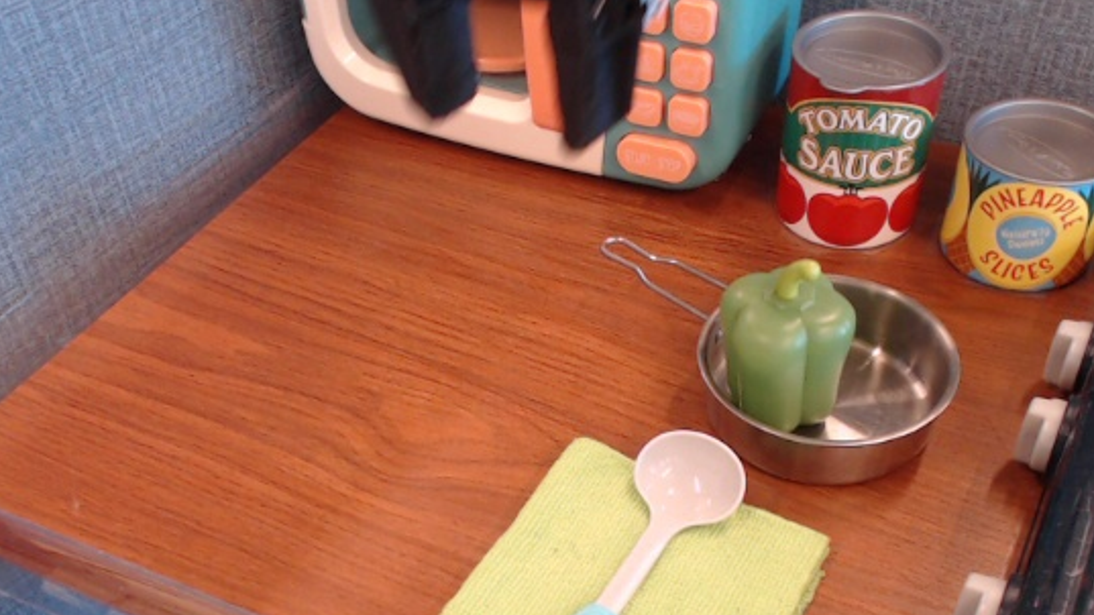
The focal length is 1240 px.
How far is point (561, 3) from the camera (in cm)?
31.9
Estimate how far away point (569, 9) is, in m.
0.319
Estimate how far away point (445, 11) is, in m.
0.368
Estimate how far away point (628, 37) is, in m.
0.344
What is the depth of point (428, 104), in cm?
37.3
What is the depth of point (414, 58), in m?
0.363
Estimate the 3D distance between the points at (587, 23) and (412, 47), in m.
0.066
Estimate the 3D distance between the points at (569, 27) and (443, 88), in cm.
6.6
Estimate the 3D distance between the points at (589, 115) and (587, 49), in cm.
2.0
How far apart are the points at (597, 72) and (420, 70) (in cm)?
6.4
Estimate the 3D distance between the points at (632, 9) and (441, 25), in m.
0.073
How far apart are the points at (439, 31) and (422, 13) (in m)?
0.009
